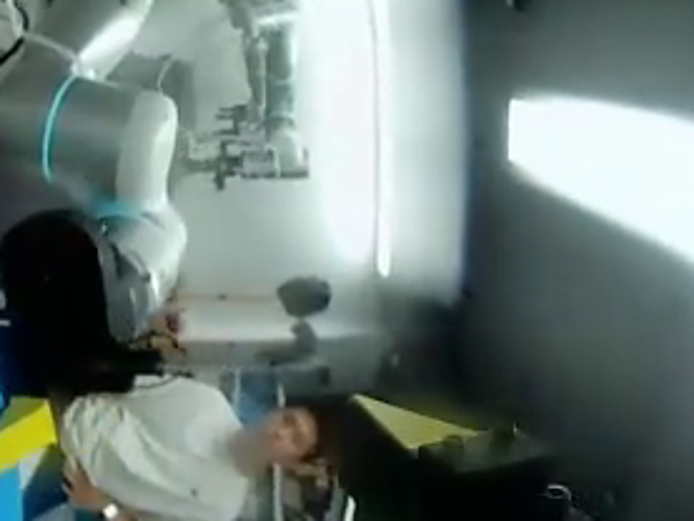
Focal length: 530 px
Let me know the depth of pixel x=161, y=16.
about 13.4 ft
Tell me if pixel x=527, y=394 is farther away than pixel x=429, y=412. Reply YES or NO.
NO
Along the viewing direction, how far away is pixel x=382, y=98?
about 15.7 ft
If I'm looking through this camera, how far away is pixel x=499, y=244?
about 14.9 ft
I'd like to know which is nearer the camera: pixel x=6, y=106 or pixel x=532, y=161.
pixel x=6, y=106
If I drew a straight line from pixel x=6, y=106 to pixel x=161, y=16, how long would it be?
about 14.5 ft
